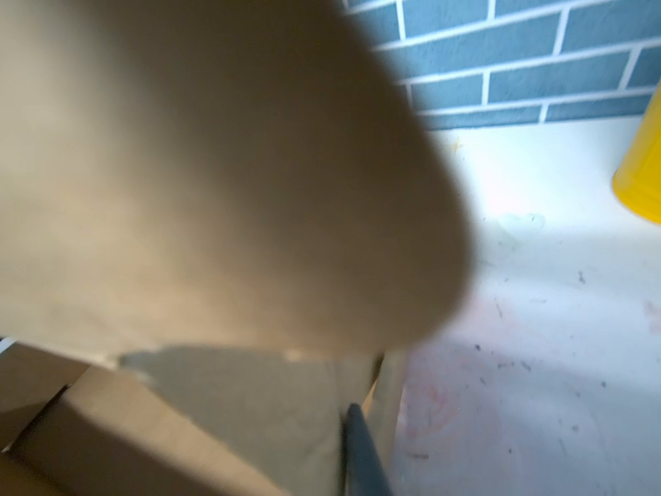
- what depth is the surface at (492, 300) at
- I'd say 7.8 in.
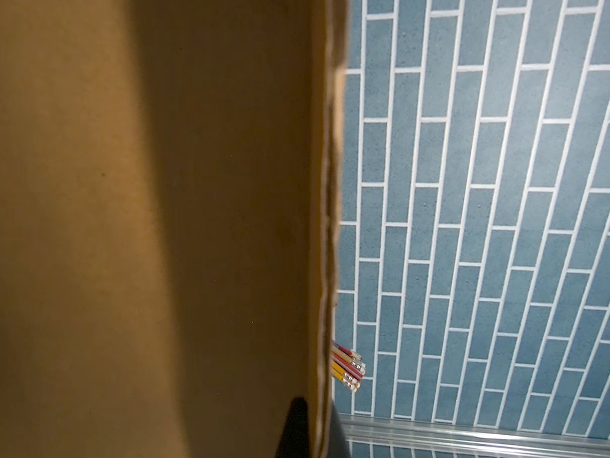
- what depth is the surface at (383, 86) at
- I'd say 19.0 in.
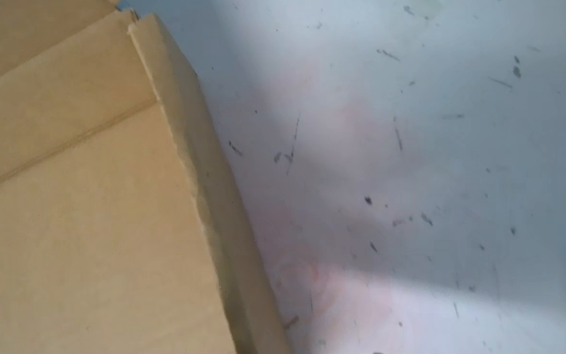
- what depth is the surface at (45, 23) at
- I'd say 4.5 in.
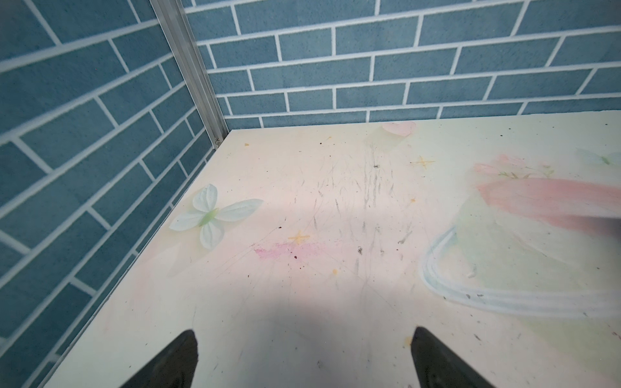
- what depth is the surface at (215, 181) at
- I'd say 13.2 in.
